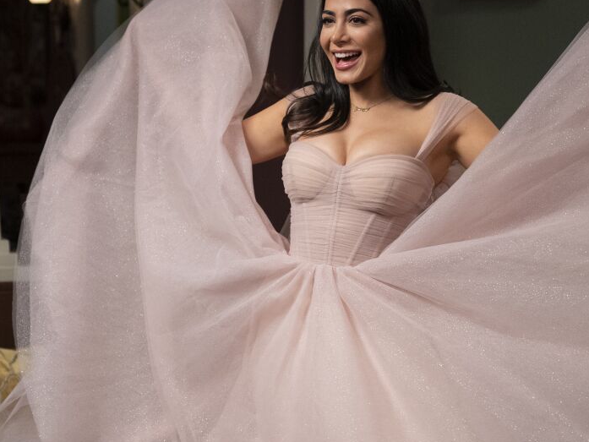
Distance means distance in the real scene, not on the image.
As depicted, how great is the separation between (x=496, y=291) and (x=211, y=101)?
33.9 inches

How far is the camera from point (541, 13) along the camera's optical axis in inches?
176

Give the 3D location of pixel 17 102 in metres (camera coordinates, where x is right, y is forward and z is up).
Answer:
(-1.60, 6.76, 0.68)

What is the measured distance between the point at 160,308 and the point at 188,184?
0.32 meters

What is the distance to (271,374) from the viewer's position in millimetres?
2499

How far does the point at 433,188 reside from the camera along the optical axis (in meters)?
2.98

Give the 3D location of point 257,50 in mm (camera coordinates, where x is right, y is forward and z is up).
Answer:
(-95, 2991, 433)

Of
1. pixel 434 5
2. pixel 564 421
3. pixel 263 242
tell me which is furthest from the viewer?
pixel 434 5

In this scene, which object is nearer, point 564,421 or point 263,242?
point 564,421

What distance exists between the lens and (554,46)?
4.51 meters

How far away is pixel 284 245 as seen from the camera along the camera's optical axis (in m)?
2.90

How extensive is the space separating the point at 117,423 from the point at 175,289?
1.10 feet

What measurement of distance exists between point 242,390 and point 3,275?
1.82 m

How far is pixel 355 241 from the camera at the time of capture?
2838mm

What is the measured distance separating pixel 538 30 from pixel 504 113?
1.09 ft

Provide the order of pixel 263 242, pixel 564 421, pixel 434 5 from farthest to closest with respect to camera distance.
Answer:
pixel 434 5
pixel 263 242
pixel 564 421

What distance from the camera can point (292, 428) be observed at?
239cm

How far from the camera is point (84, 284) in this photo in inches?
110

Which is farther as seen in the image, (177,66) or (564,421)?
(177,66)

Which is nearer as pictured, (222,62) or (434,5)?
(222,62)

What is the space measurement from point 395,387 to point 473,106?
828 millimetres

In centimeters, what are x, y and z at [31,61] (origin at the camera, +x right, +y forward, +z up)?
(-156, 696, 95)

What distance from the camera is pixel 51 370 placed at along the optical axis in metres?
2.70
